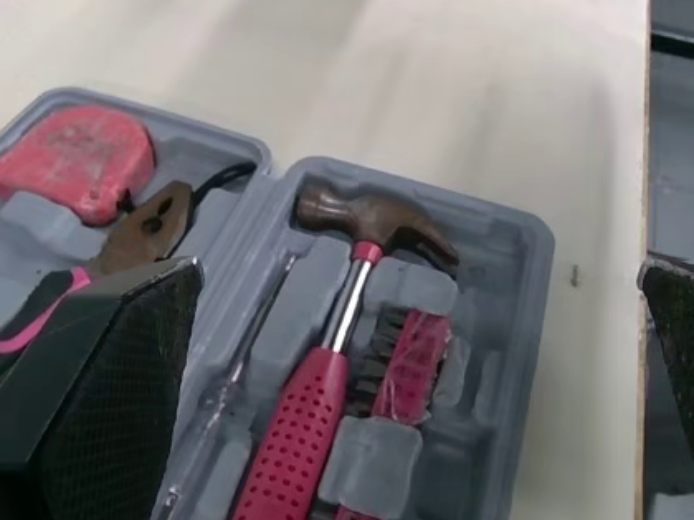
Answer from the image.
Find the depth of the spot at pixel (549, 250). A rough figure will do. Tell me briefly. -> The distance from the camera to the spot at pixel (549, 250) is 11 in.
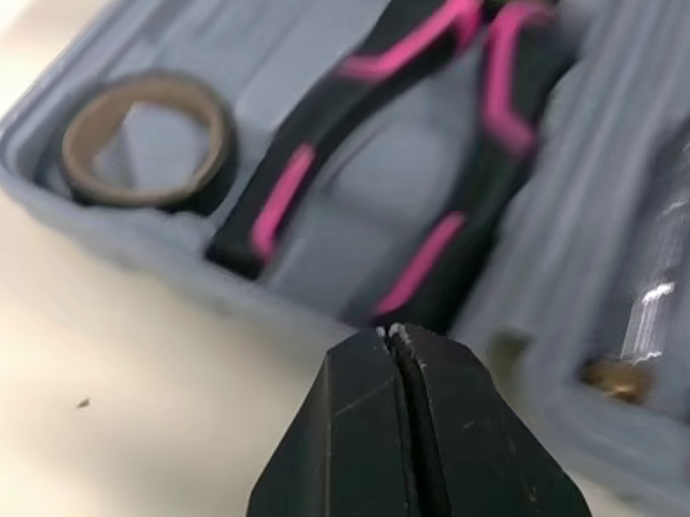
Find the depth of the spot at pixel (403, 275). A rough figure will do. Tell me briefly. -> The distance from the camera to the spot at pixel (403, 275) is 6 in.
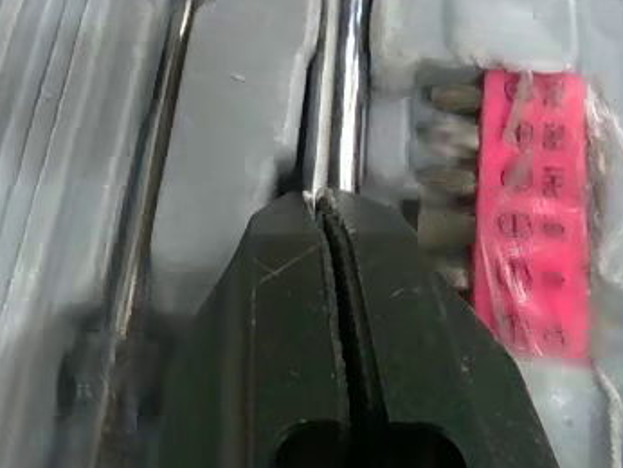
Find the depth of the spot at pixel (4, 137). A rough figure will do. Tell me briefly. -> The distance from the camera to the spot at pixel (4, 137) is 4 in.
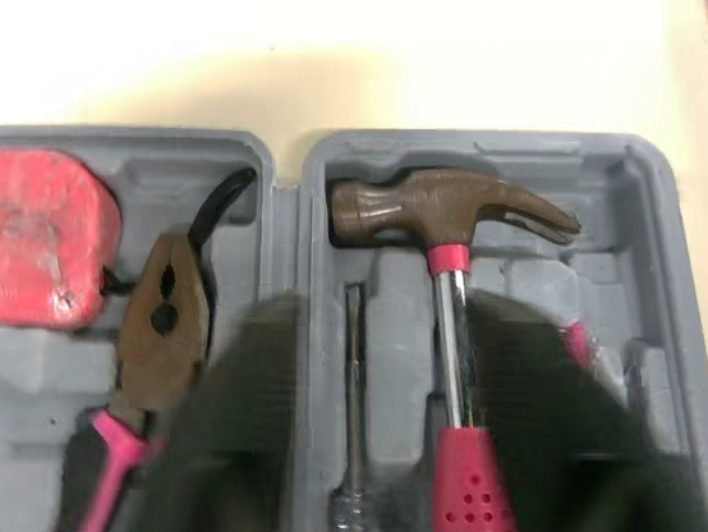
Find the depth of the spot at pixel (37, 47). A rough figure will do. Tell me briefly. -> The distance from the camera to the spot at pixel (37, 47) is 7 in.
